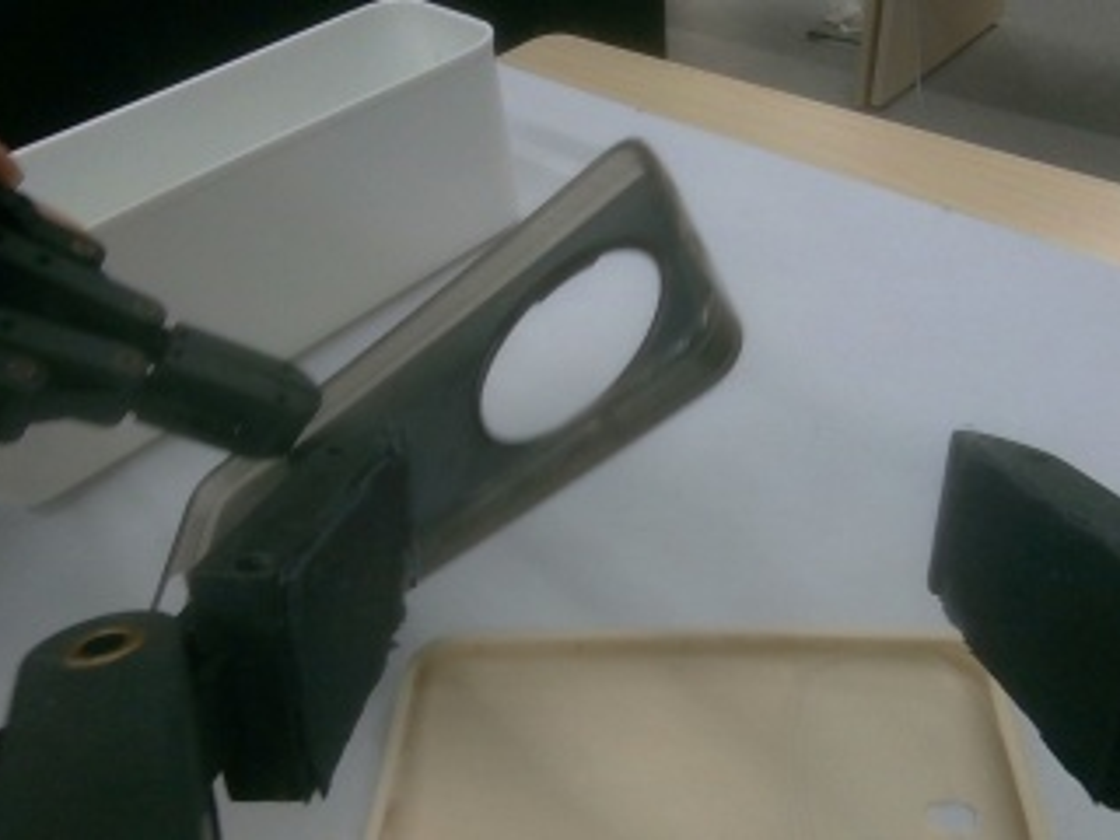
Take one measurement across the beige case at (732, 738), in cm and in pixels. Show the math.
True size ≈ 17.0 cm
Opposite edges: (393, 738), (1016, 738)
Size in the image = 1016 − 393 = 623 px
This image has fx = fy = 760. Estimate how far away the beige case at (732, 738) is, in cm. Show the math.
Distance from the camera = focal length × true size / size in the image = 760 × 17.0 / 623 = 20.7 cm
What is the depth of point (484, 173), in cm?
35.9
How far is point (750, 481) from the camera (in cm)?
26.7
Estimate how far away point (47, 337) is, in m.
0.166
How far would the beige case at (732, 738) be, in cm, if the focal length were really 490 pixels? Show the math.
Distance from the camera = focal length × true size / size in the image = 490 × 17.0 / 623 = 13.4 cm
